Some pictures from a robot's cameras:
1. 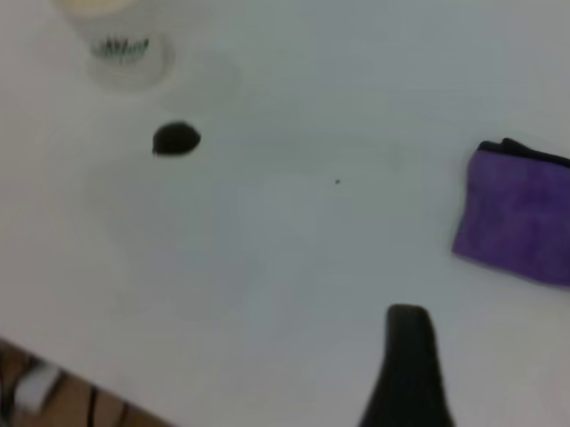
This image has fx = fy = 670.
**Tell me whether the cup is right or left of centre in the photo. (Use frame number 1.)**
Left

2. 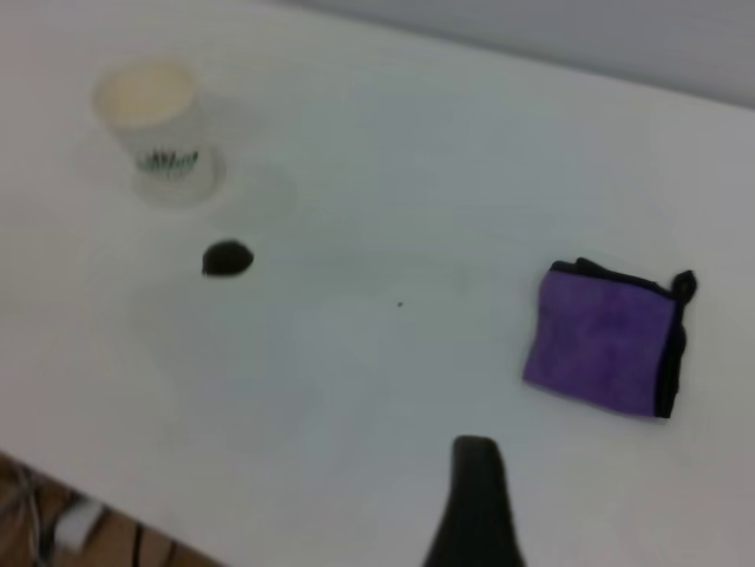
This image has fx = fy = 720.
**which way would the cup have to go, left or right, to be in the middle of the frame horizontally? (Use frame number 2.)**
Right

